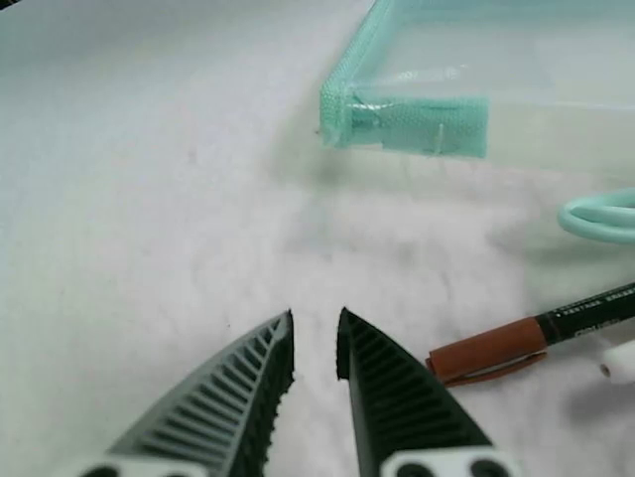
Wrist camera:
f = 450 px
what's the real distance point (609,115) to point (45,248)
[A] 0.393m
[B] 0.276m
B
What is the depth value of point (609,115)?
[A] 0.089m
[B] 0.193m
B
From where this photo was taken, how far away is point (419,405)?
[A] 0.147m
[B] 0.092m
B
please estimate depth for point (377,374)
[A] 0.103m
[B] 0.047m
A
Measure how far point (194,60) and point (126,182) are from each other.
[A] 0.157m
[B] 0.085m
B
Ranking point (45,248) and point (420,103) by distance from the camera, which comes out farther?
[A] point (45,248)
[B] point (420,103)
A
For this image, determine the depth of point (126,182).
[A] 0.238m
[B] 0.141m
A
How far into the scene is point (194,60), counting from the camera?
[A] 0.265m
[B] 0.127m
A
